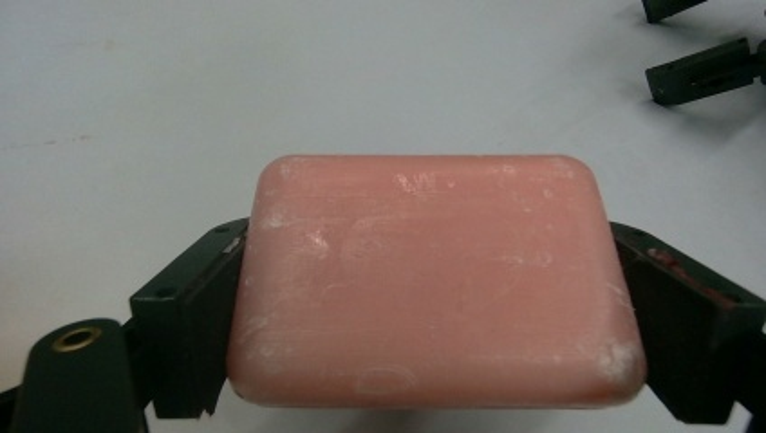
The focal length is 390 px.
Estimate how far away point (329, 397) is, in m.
0.067
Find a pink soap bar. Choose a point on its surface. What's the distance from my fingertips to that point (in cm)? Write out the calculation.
Where the fingertips would meet: at (416, 242), depth ≈ 11.4 cm
Pink soap bar: at (432, 294), depth ≈ 7.2 cm
Ahead = object depth - fingertip depth = 7.2 - 11.4 = -4.2 cm
Right of the fingertips ≈ -0.1 cm
Down from the fingertips ≈ 0.7 cm
Distance = √(ahead² + right² + down²) = √((-4.2)² + (-0.1)² + 0.7²) = 4.3 cm
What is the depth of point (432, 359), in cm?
6.7
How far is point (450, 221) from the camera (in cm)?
7.8
